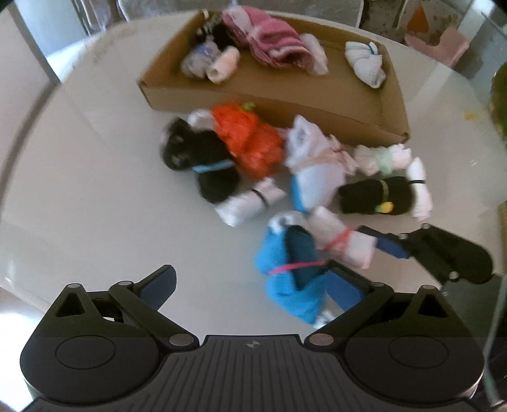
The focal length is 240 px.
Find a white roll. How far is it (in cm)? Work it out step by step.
Pixel: (243, 206)
Edge pixels: (221, 218), (277, 187)
Size in the image = √((277 - 221)² + (218 - 187)²) = 64 px
Physical size ≈ 6.2 cm
Depth = focal length · physical size / size in the image = 240 · 6.2 / 64 = 23.2 cm
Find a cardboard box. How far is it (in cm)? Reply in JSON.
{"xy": [351, 110], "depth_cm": 28.7}
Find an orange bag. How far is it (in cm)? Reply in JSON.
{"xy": [252, 140], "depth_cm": 21.8}
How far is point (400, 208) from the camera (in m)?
0.23
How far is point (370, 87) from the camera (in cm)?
30.5
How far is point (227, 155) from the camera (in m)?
0.21
